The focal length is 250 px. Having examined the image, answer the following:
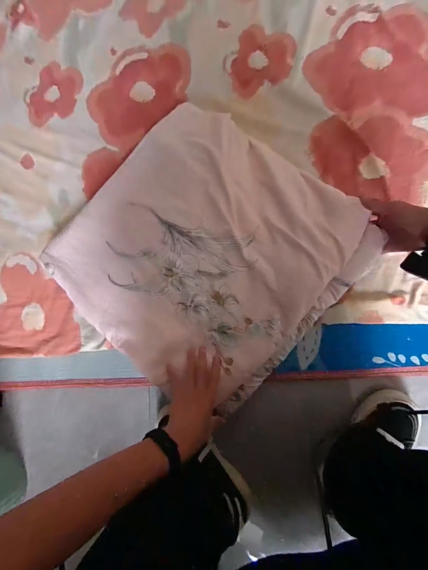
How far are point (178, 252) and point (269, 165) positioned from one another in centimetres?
26.1

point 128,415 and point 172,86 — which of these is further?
point 172,86

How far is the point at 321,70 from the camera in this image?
2.056ft

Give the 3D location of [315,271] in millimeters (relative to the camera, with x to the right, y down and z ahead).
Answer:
(185, -24, 447)

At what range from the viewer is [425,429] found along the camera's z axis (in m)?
0.52

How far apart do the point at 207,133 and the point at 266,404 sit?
614 millimetres

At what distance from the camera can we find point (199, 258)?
511 millimetres

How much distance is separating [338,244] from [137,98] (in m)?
0.67

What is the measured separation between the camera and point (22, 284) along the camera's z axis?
2.153ft

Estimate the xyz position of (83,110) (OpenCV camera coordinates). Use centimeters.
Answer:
(-38.1, -51.2, 72.1)

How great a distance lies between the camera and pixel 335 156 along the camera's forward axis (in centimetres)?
59.4

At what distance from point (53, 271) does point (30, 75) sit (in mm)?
654

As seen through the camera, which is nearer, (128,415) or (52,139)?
(128,415)

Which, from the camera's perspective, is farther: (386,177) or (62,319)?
(62,319)

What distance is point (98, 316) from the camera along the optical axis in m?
0.52

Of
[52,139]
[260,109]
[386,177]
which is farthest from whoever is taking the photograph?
[52,139]

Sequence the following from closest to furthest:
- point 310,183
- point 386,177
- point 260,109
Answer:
point 310,183, point 386,177, point 260,109

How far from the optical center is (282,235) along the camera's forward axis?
0.47 meters

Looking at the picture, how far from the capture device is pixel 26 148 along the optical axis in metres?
0.70

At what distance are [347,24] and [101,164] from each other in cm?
72.6

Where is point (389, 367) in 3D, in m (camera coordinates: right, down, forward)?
(0.378, 0.178, 0.530)

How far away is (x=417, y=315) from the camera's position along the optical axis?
51.9 cm

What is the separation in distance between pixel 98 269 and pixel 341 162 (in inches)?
24.35
